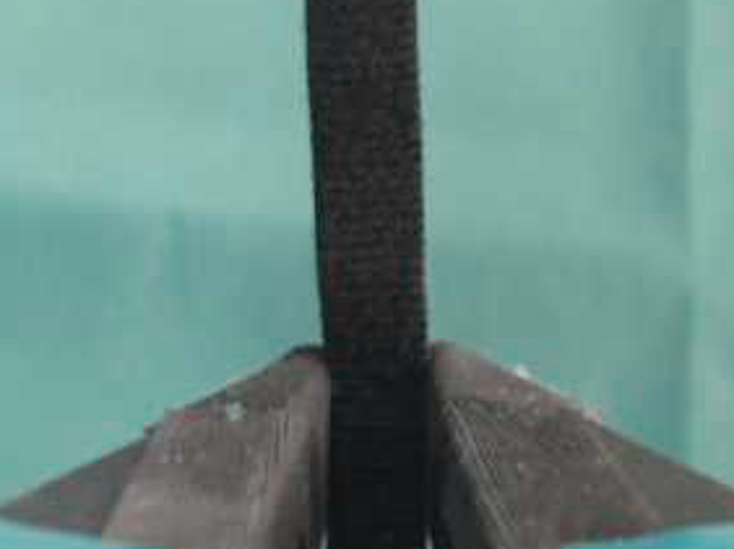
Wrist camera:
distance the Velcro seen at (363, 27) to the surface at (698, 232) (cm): 18.9
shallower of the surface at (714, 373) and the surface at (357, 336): surface at (357, 336)
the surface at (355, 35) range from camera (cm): 13.9
